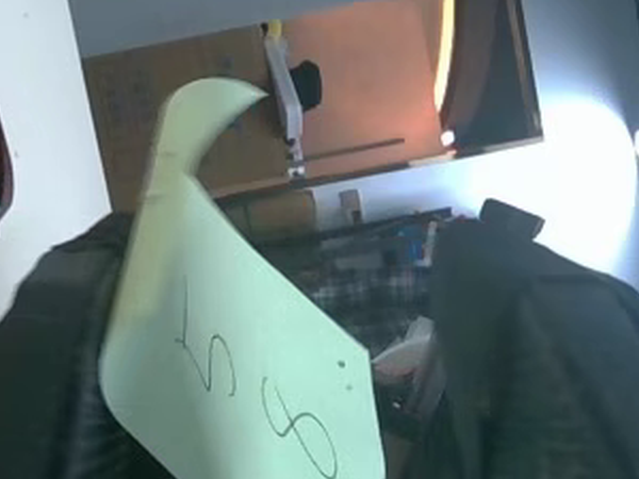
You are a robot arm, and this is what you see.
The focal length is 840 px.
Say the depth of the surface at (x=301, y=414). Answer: Close to 127 mm.
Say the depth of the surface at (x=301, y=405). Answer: Close to 128 mm.
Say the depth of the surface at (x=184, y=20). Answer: Close to 787 mm.
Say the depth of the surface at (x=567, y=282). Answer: Close to 81 mm.
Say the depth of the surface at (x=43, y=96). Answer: Close to 522 mm.
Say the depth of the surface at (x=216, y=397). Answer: Close to 103 mm.
